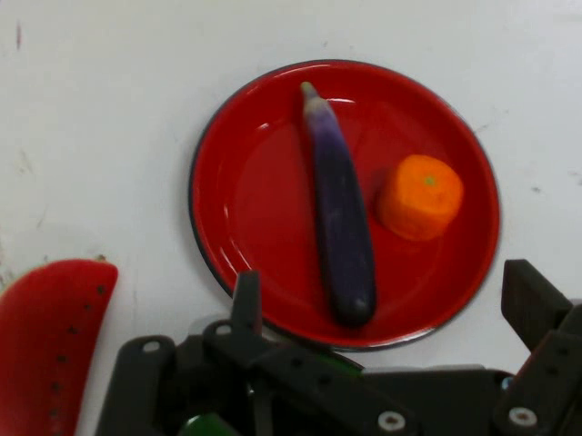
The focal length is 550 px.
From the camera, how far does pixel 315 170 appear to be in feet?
1.42

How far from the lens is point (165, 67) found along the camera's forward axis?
1.622 feet

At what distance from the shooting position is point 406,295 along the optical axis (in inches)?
16.76

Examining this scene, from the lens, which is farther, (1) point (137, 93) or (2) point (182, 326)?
(1) point (137, 93)

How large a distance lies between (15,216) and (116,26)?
0.20 meters

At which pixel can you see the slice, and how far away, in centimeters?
[51,336], 36.9 centimeters

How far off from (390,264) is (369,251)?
4.5 cm

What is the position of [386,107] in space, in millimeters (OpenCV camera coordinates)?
(82, -96, 481)

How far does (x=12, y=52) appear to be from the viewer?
0.49 meters

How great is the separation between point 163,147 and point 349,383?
1.275 feet

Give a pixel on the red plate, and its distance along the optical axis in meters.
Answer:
(265, 181), 0.455 meters

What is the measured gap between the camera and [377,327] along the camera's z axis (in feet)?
1.32

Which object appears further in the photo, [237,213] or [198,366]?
[237,213]

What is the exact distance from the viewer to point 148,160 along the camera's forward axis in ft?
1.50

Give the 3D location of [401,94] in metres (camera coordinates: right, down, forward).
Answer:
(0.094, -0.105, 0.471)

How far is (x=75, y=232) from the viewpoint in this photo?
0.43 meters

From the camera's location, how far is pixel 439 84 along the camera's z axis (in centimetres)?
51.3

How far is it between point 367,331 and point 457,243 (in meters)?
0.11

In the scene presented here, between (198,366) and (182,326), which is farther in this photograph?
(182,326)
